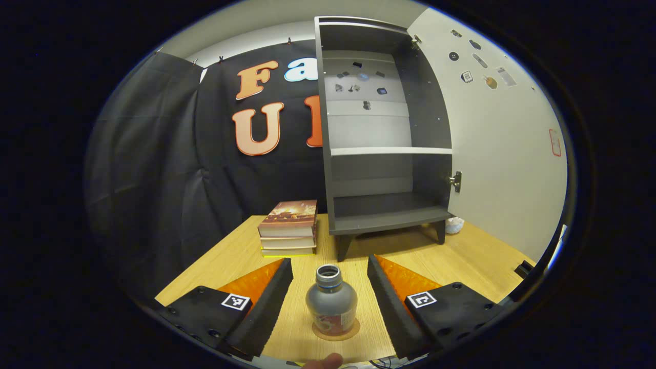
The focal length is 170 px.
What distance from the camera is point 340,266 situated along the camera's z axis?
1.325 ft

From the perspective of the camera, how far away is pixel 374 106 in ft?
1.978

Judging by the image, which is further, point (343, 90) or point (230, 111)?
point (230, 111)

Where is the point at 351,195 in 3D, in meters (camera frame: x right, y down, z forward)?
(0.100, 0.036, 0.649)

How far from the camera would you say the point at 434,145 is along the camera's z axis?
46.0 cm

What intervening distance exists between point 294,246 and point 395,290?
0.432m

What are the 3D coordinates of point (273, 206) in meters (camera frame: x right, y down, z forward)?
(-0.300, 0.127, 0.885)

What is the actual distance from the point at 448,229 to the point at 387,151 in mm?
412

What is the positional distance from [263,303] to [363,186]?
60.8 centimetres

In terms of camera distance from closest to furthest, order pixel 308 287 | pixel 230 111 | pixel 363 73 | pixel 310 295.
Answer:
1. pixel 310 295
2. pixel 308 287
3. pixel 363 73
4. pixel 230 111

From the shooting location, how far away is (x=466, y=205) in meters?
0.303

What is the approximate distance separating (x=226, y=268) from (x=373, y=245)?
0.473 metres

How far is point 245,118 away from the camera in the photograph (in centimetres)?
78.3

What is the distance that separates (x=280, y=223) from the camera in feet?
1.536

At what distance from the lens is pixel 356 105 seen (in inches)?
23.80

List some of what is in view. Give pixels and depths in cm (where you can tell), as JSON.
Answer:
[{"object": "coaster", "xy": [348, 333]}, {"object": "bottle", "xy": [331, 307], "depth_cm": 14.2}]

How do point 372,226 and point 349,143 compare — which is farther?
point 349,143

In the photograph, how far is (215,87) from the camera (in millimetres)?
719
